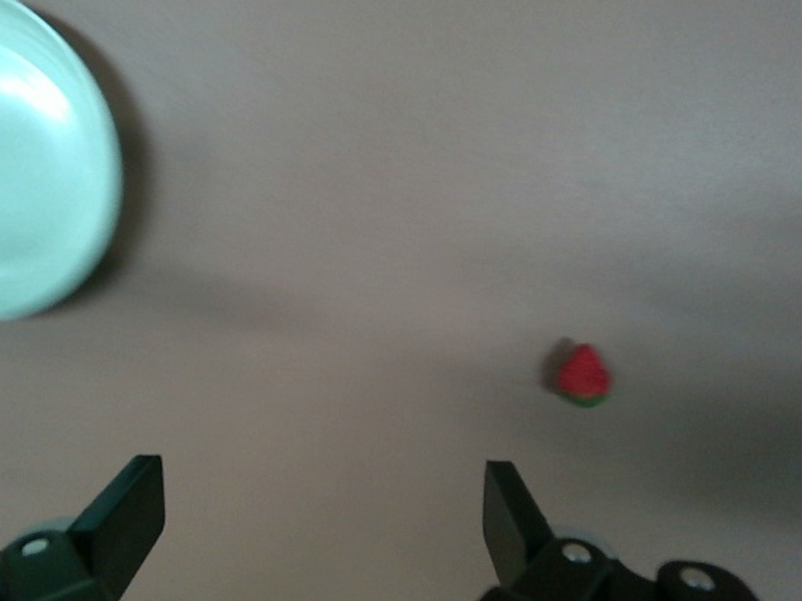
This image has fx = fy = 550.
To point right at the pale mint-green plate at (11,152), the image-frame shift for the gripper is up.
To be in line with the pale mint-green plate, the fingertips should slide 21 cm to the left.
The approach-axis offset between the TCP and the pale mint-green plate is 18 cm.
